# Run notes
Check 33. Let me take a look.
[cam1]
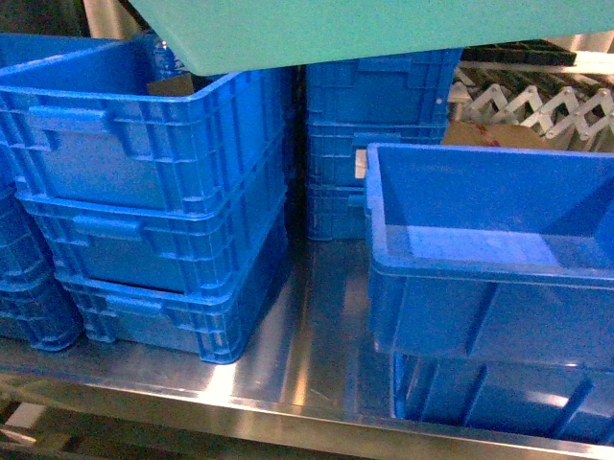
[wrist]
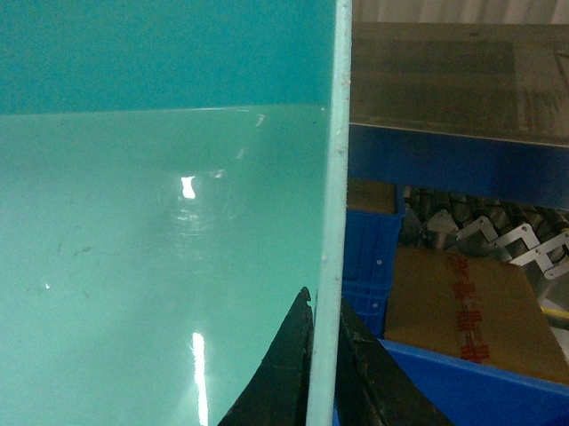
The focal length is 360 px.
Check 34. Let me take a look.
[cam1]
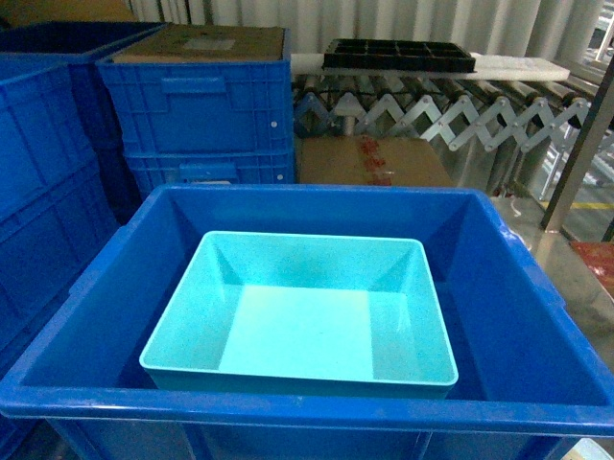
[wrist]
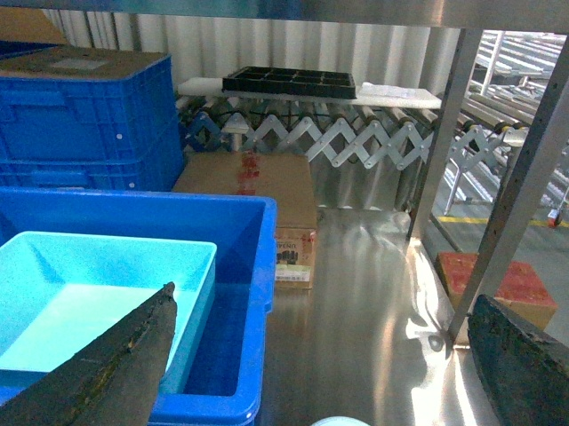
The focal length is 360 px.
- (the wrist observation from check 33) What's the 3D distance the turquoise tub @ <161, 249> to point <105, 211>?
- 1.5 in
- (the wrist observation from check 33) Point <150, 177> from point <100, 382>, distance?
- 4.0 in
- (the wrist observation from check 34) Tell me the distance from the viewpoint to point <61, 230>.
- 23.2 in
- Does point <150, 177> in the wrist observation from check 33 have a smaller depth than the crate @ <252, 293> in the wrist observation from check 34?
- Yes
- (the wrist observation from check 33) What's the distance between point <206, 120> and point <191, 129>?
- 0.4 in
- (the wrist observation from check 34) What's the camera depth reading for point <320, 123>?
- 47.8 in
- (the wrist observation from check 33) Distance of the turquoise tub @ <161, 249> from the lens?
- 6.9 in
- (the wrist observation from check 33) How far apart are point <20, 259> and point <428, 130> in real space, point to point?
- 17.7 in
